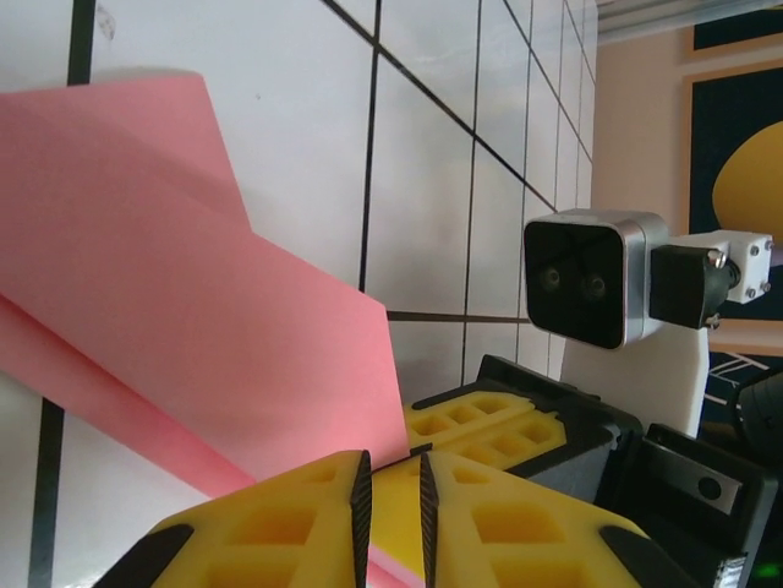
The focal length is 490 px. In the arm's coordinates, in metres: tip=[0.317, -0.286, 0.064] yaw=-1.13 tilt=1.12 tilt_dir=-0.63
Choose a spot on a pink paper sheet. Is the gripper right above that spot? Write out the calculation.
Pink paper sheet: at (253, 348)
Where the gripper would land: (265, 445)
Offset right in the image ≈ -0.005 m
Offset up in the image ≈ 0.023 m
Image right, in the arm's axes = (cos(yaw), sin(yaw)) = (cos(-1.13), sin(-1.13)) = (0.427, -0.904)
Image up, in the arm's axes = (-sin(yaw), cos(yaw)) = (0.904, 0.427)
Move = offset right × image right + offset up × image up = -0.005 × (0.427, -0.904) + 0.023 × (0.904, 0.427) = (0.019, 0.014) m
Target = tip + move = (0.317, -0.286) + (0.019, 0.014) = (0.336, -0.272) m
Distance to move = √(0.019² + 0.014²) = 0.024 m
Lined up (within 0.02 m)? 0.024 ≥ 0.02, so no
